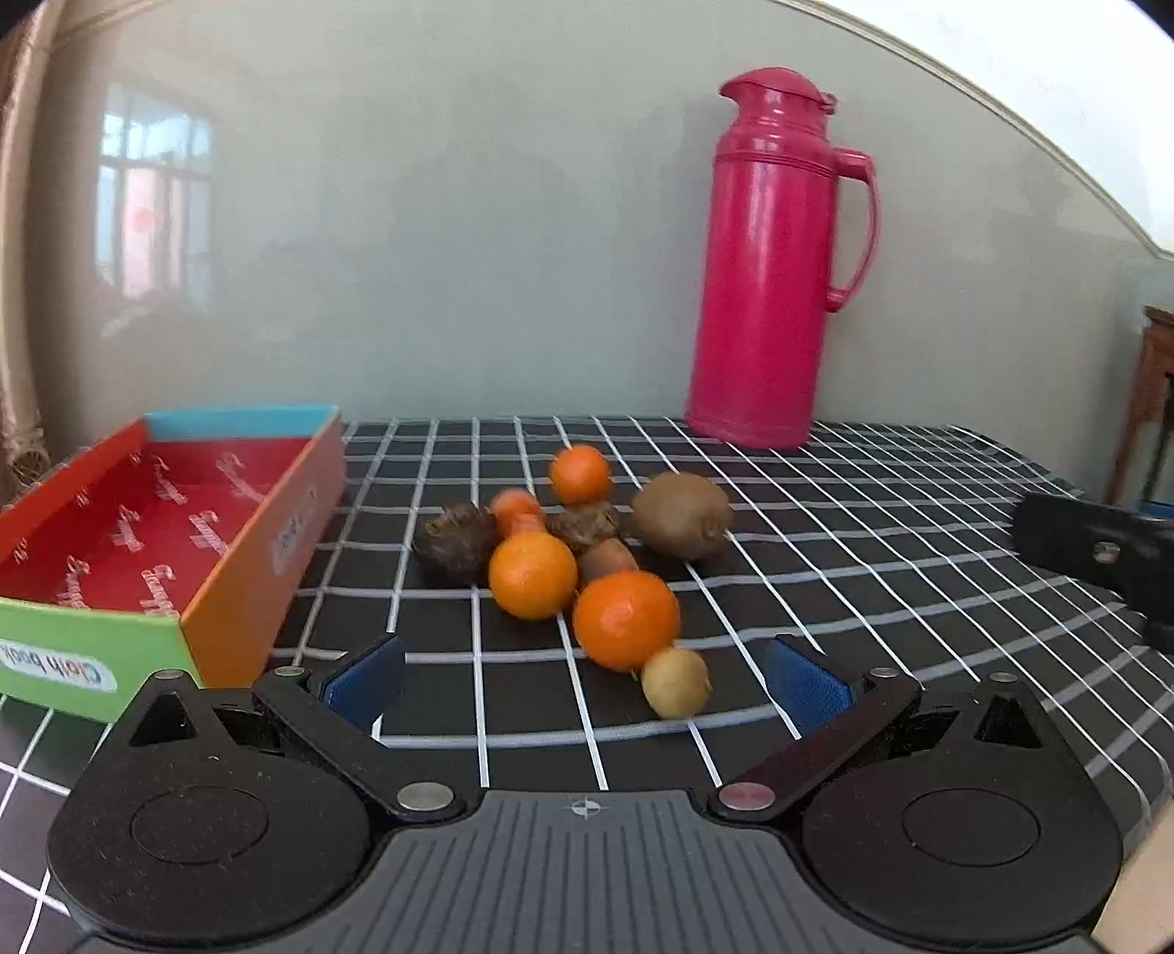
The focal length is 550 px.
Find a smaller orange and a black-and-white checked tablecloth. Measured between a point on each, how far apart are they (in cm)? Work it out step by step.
Smaller orange: pixel (580, 474), depth ≈ 35.1 cm
Black-and-white checked tablecloth: pixel (843, 529), depth ≈ 36.9 cm
Difference across the image ≈ 19.5 cm
Depth difference = 36.9 - 35.1 = 1.8 cm
Straight-line distance = √(difference across the image² + depth difference²) = √(19.5² + 1.8²) = 19.6 cm
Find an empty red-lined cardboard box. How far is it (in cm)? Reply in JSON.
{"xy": [243, 581], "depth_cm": 18.3}
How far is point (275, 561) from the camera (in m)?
0.220
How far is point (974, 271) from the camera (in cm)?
61.5
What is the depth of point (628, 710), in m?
0.206
